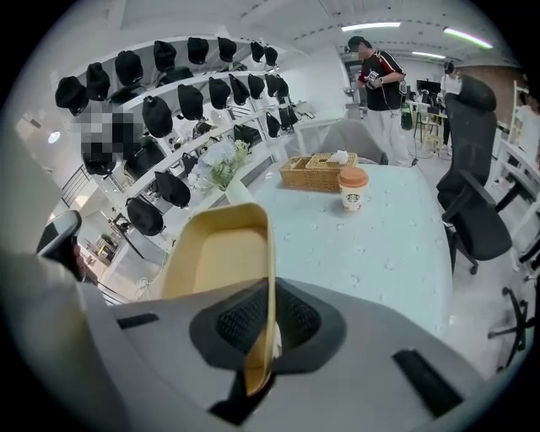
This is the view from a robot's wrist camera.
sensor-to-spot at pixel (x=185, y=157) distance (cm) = 64.8
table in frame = Y
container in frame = Y
